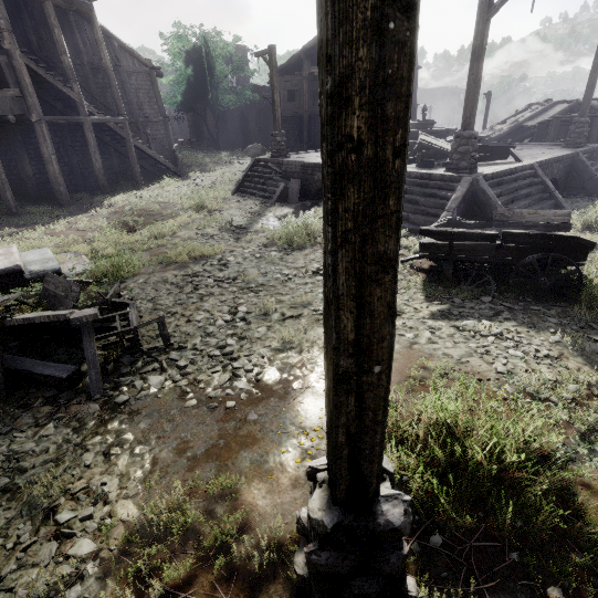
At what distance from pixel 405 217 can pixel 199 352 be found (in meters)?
7.98

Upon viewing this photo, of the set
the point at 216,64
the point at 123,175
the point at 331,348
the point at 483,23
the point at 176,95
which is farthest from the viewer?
the point at 176,95

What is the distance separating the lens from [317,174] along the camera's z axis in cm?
1508

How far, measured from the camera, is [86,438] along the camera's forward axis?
14.1 ft

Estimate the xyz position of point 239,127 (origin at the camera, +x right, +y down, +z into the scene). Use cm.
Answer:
(-702, -2027, 4214)

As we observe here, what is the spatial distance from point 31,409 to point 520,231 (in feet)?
27.9

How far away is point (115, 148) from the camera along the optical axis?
22.3 m

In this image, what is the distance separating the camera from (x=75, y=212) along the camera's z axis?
681 inches

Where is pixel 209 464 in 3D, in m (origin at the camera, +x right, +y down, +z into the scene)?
(-0.97, 1.81, 3.87)

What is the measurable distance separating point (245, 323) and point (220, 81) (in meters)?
36.6

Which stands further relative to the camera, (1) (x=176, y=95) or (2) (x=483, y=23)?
(1) (x=176, y=95)

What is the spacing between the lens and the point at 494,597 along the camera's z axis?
105 inches

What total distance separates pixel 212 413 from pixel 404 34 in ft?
14.4

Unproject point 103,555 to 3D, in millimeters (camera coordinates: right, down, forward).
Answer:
(-1705, 2240, 3114)

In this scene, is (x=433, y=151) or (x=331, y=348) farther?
(x=433, y=151)

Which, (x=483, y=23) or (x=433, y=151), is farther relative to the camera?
(x=433, y=151)

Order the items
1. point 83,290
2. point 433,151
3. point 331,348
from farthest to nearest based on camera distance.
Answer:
point 433,151 → point 83,290 → point 331,348

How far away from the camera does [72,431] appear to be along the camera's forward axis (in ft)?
14.5

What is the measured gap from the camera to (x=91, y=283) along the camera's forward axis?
8.43m

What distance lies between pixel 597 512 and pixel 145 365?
18.8 ft

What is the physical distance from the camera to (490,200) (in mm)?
9862

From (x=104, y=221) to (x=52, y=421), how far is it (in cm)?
1356

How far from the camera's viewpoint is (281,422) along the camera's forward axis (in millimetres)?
4346
